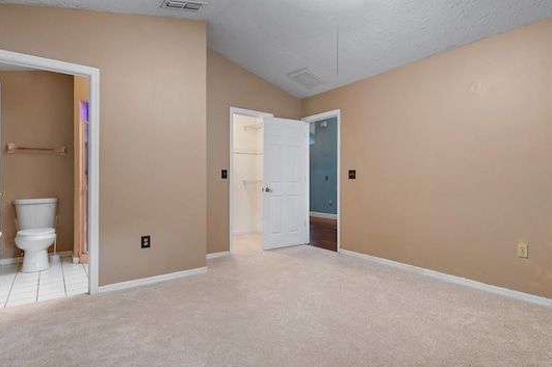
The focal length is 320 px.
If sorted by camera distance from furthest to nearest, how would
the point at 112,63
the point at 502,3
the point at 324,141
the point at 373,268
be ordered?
1. the point at 324,141
2. the point at 373,268
3. the point at 112,63
4. the point at 502,3

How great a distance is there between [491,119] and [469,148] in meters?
0.33

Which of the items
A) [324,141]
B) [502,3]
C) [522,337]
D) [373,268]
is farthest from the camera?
[324,141]

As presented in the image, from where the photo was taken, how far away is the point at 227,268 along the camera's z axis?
3.75 metres

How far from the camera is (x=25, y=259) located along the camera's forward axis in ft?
12.3

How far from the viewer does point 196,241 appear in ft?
11.5

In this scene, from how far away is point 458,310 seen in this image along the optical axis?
2.47 metres

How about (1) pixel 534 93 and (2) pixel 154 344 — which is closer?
(2) pixel 154 344

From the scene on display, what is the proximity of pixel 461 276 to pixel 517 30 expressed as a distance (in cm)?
233

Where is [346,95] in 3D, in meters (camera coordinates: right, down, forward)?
(0.99, -1.23, 4.38)

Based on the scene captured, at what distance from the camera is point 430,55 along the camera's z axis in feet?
10.9

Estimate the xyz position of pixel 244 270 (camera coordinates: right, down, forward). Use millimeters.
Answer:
(-342, 982, 3655)

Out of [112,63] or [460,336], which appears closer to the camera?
[460,336]

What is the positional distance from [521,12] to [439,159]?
1432mm

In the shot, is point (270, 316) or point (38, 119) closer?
point (270, 316)

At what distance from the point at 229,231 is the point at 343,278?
1788mm

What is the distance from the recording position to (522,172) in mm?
2661

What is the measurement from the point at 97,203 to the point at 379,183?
10.1ft

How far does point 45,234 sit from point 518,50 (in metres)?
5.11

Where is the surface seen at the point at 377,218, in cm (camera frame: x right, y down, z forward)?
(129, 45, 397)

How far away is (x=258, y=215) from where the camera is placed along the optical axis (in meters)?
6.24

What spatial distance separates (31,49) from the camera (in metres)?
2.71

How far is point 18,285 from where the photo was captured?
3.30 metres
